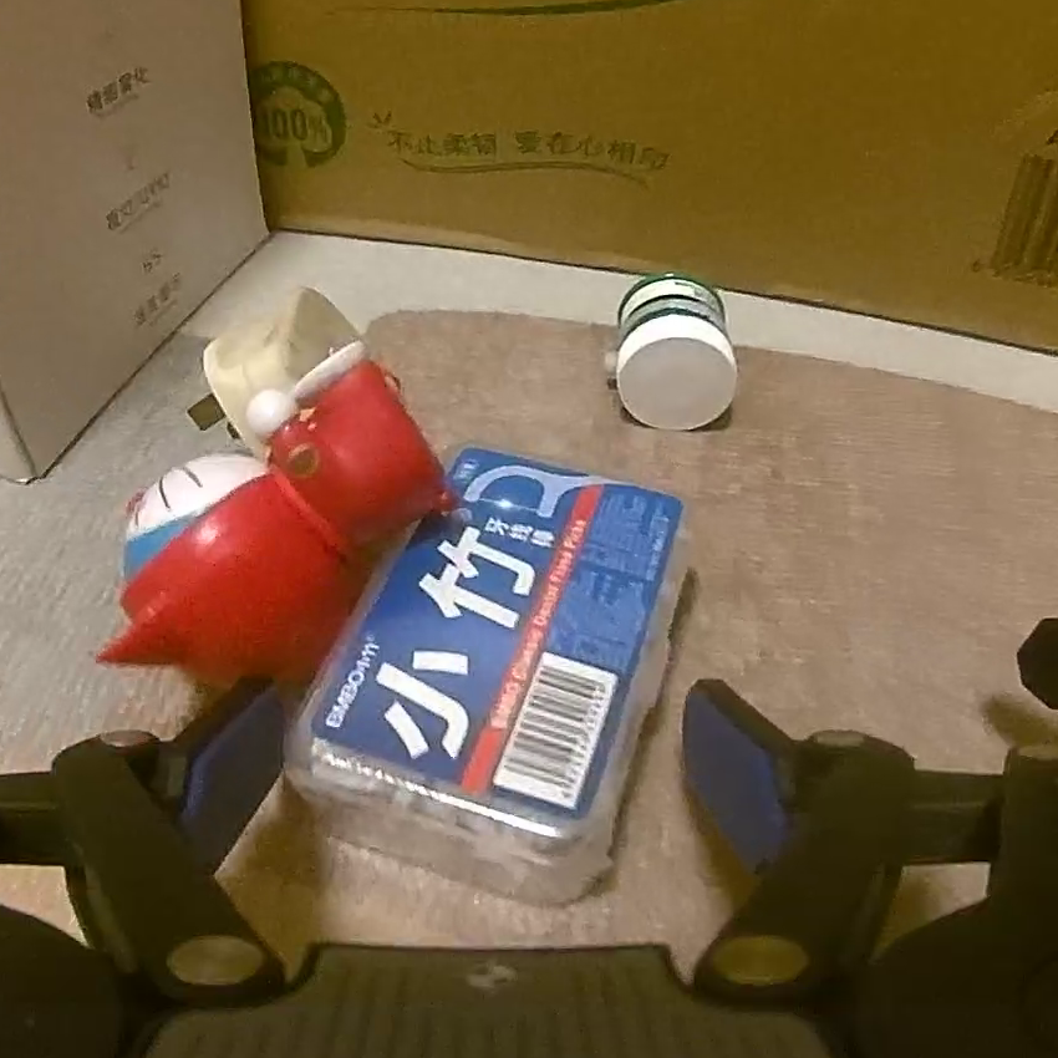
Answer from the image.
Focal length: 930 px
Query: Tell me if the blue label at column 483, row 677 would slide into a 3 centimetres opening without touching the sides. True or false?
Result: false
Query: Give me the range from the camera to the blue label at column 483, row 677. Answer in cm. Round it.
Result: 15 centimetres
